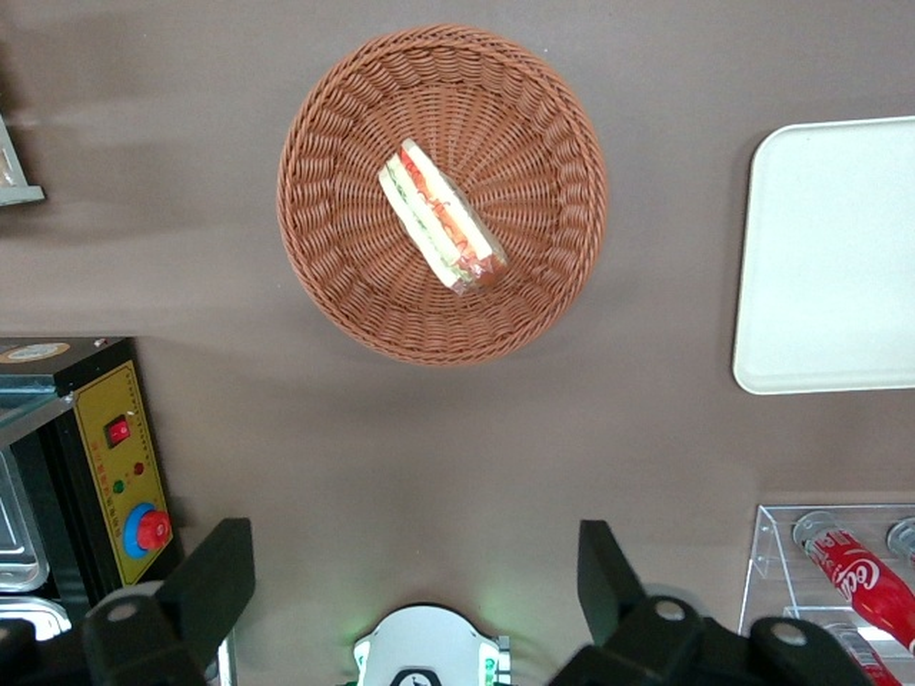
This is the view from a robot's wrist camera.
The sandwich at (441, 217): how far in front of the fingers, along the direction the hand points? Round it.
31 cm

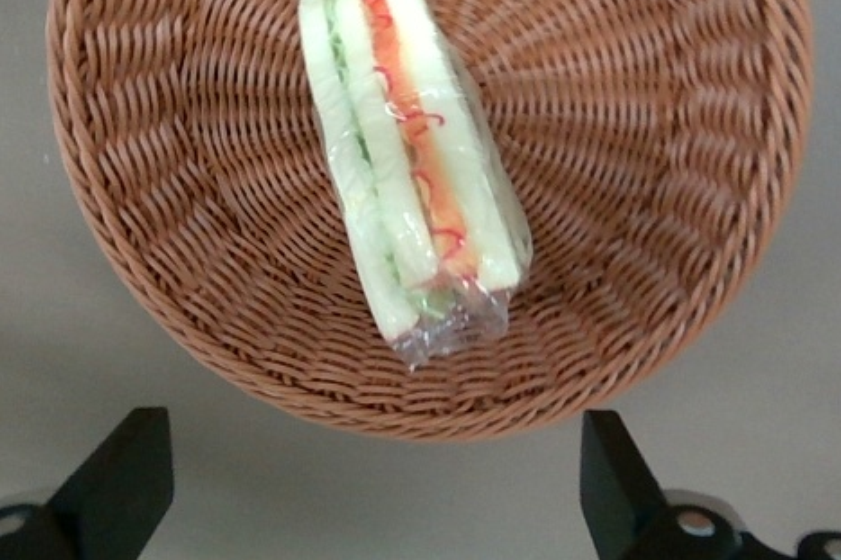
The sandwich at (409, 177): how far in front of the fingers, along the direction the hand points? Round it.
7 cm

